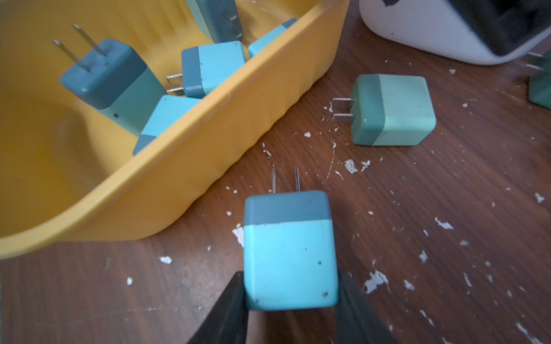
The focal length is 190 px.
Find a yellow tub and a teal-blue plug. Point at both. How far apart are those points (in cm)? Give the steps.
Yellow tub: pixel (119, 209), depth ≈ 8.4 cm
Teal-blue plug: pixel (289, 271), depth ≈ 8.1 cm
Offset in the image plane ≈ 7.8 cm
Depth offset = 8.4 - 8.1 = 0.3 cm
Straight-line distance = √(offset in the image plane² + depth offset²) = √(7.8² + 0.3²) = 7.8 cm
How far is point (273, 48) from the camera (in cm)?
9.4
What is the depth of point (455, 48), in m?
0.156
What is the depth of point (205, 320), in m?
0.066
